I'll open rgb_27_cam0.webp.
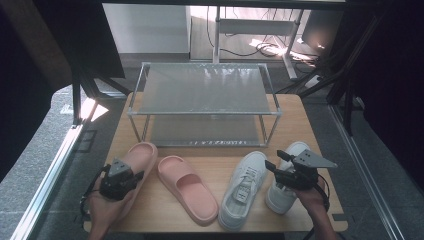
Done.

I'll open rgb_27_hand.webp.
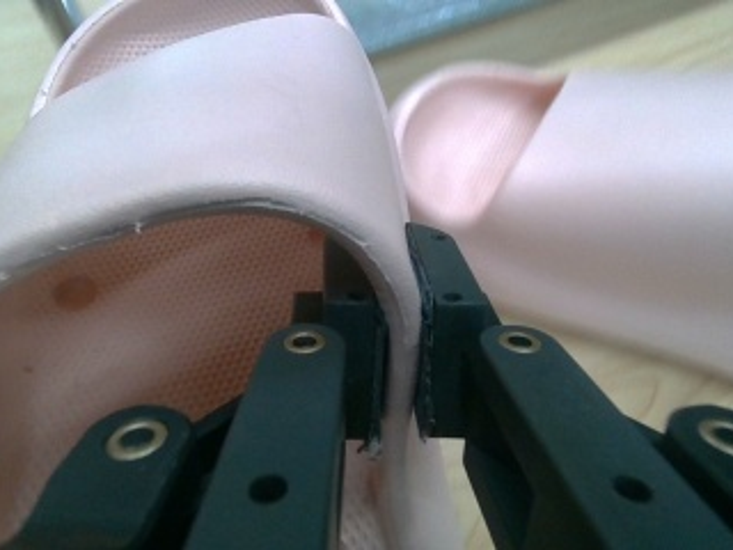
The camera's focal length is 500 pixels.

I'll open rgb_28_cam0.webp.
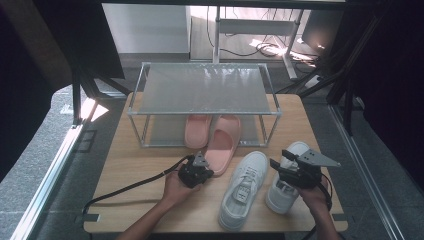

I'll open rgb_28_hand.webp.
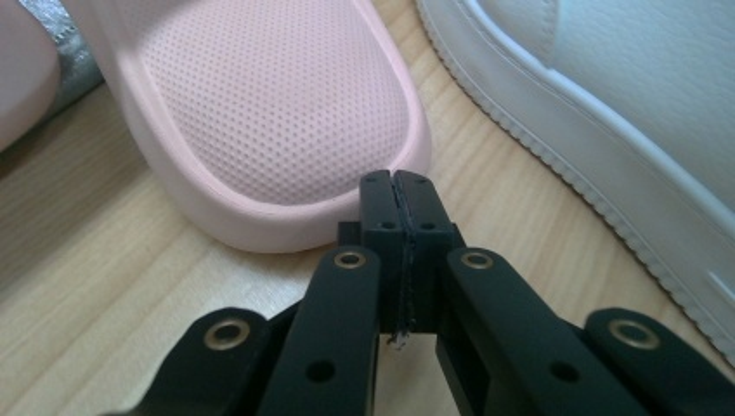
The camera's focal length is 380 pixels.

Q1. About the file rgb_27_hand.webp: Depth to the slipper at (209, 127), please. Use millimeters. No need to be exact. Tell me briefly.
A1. 90 millimetres from the camera.

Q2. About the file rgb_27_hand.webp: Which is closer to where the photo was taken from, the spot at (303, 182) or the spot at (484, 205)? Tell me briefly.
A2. Looks like the spot at (303, 182).

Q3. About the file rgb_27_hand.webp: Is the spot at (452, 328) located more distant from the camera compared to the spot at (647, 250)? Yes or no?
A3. No.

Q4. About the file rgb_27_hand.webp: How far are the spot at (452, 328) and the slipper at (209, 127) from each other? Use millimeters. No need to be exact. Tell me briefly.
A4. Roughly 56 millimetres in a straight line.

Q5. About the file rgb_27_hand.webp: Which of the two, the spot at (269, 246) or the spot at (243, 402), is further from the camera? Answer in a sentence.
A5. It would be the spot at (269, 246).

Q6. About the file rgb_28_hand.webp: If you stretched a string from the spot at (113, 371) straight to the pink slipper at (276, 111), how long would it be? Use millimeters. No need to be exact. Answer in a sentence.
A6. I get 85 millimetres.

